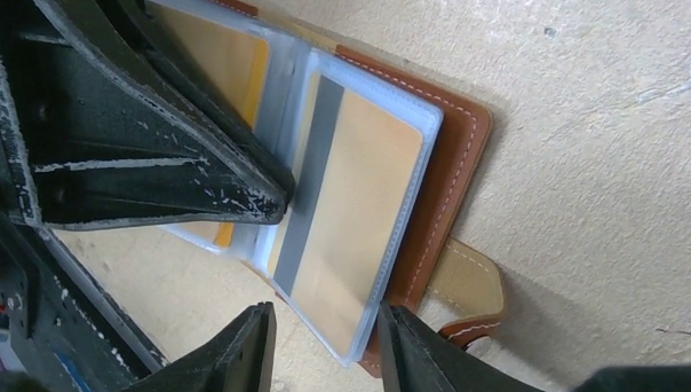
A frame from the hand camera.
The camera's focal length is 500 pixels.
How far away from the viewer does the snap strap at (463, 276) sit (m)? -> It's about 0.153 meters away.
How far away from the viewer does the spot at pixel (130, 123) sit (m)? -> It's about 0.152 meters away.
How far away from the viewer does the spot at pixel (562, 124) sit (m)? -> It's about 0.129 meters away.
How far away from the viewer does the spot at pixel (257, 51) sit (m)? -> It's about 0.175 meters away.
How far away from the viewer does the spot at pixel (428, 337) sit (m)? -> It's about 0.100 meters away.
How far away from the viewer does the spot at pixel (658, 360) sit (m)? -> It's about 0.125 meters away.
